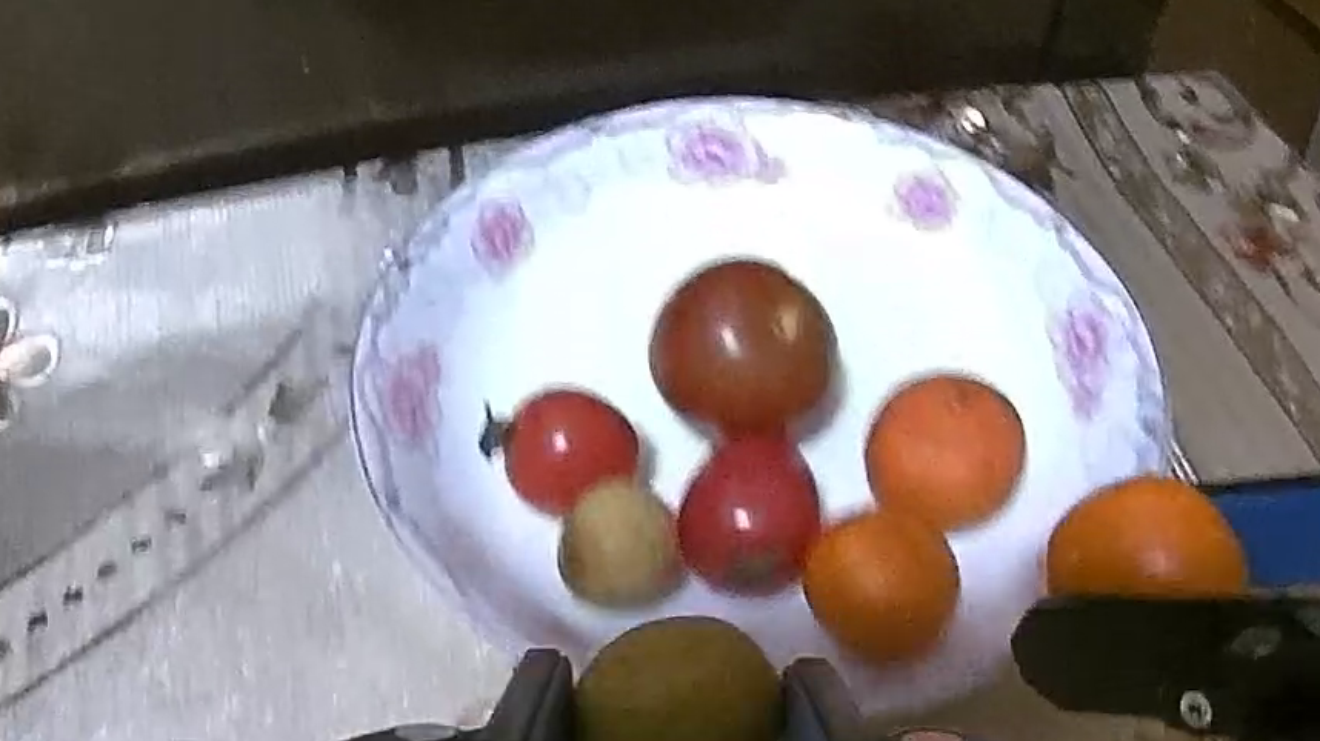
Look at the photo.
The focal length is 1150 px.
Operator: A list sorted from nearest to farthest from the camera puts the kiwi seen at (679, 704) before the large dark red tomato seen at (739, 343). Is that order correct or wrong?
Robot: correct
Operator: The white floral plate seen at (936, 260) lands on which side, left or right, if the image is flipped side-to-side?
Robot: left
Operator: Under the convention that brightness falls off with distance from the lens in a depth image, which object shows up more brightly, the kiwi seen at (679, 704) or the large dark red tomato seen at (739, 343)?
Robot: the kiwi
